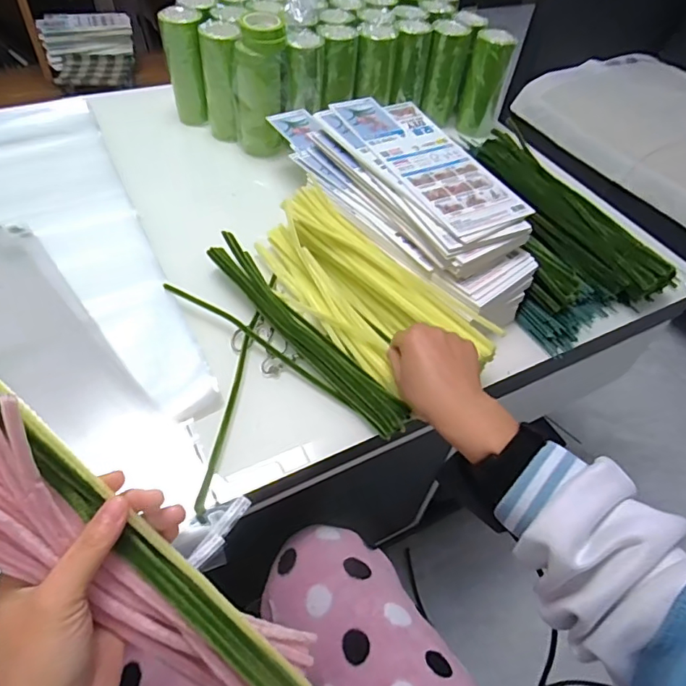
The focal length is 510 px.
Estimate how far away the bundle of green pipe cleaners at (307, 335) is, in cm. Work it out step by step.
Endpoints: (214, 247), (401, 432)
True size: about 27.3 cm
Apparent size = sqrt((401 - 214)^2 + (432 - 247)^2) = 263 px
Depth = focal length * true size / apparent size = 510 * 27.3 / 263 = 52.9 cm
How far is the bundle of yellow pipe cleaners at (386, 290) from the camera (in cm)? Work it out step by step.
Endpoints: (283, 202), (489, 362)
True size: about 28.5 cm
Apparent size = sqrt((489 - 283)^2 + (362 - 202)^2) = 261 px
Depth = focal length * true size / apparent size = 510 * 28.5 / 261 = 55.7 cm
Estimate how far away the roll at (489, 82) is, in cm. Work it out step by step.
Endpoints: (499, 29), (467, 136)
True size: about 18.1 cm
Apparent size = sqrt((499 - 467)^2 + (136 - 29)^2) = 112 px
Depth = focal length * true size / apparent size = 510 * 18.1 / 112 = 82.4 cm
